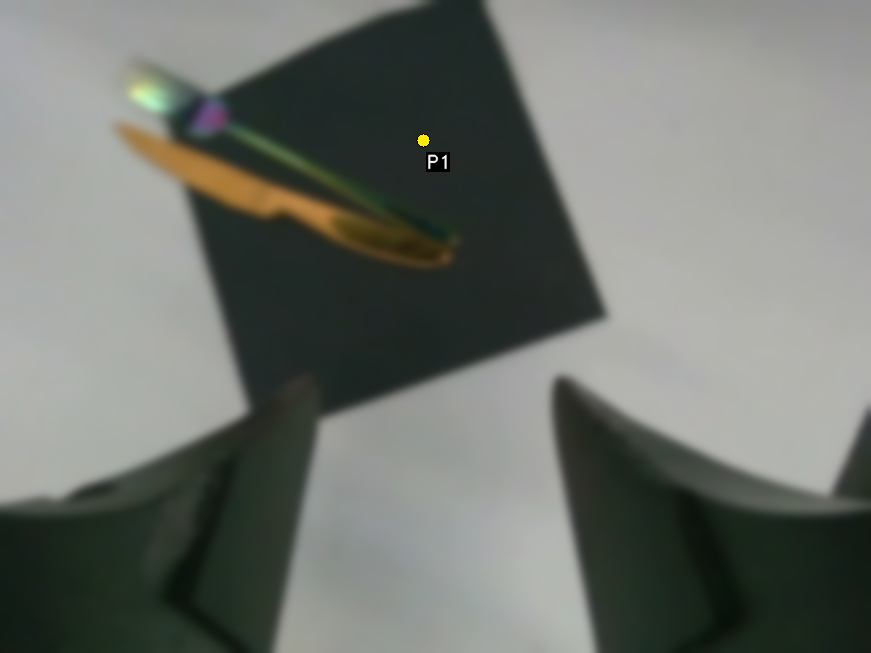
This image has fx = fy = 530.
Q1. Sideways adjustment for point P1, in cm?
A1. 0.6 to the left

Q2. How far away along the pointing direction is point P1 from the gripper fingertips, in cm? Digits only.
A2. 18.7

